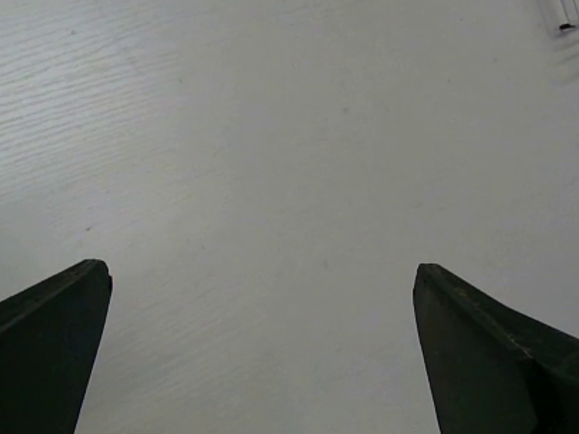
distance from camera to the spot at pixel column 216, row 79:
386 mm.
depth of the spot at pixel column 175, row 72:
372 mm.
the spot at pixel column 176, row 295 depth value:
363 mm.
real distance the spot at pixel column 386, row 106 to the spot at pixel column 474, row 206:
122 mm.
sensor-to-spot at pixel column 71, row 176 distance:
337 mm.
